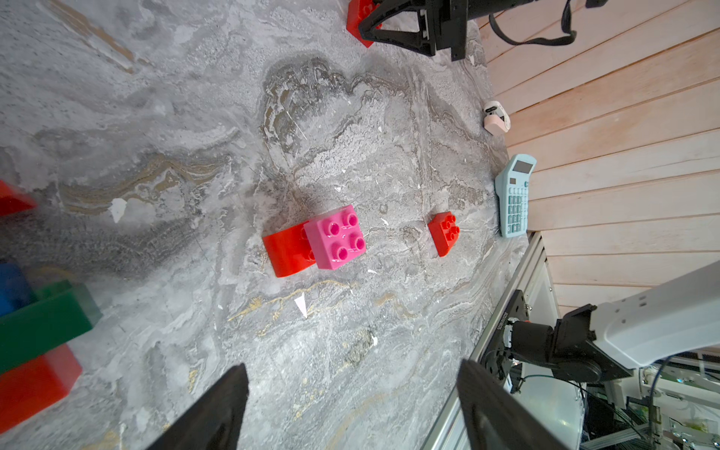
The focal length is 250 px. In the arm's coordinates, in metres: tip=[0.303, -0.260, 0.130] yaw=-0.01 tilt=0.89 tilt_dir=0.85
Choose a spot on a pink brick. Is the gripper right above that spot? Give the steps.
Pink brick: pixel (333, 231)
Spot straight below the gripper: (254, 326)
Offset right in the picture ≈ 0.027 m
Offset up in the picture ≈ 0.059 m
Picture right, in the arm's axes = (cos(yaw), sin(yaw)) = (cos(-0.01), sin(-0.01)) = (1.000, -0.010)
Picture up, in the arm's axes = (-sin(yaw), cos(yaw)) = (0.010, 1.000)
Move = offset right × picture right + offset up × picture up = 0.027 × (1.000, -0.010) + 0.059 × (0.010, 1.000) = (0.028, 0.059) m
New position = tip + move = (0.303, -0.260) + (0.028, 0.059) = (0.331, -0.201) m
Length of the move = √(0.028² + 0.059²) = 0.065 m
Lined up (within 0.02 m)? 0.065 ≥ 0.02, so no
